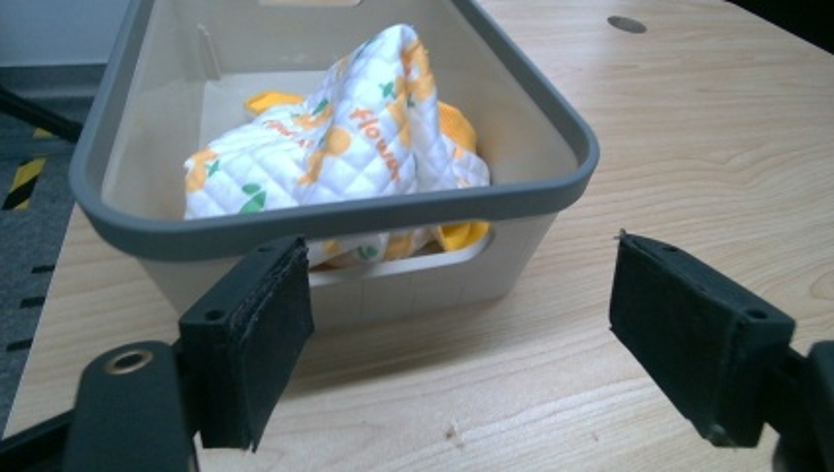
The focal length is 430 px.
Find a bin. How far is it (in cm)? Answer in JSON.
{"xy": [203, 52], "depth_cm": 31.5}
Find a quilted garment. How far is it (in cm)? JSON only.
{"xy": [351, 144], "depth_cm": 15.7}
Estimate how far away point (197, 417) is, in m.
0.07
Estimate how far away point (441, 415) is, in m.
0.18
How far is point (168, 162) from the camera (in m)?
0.21
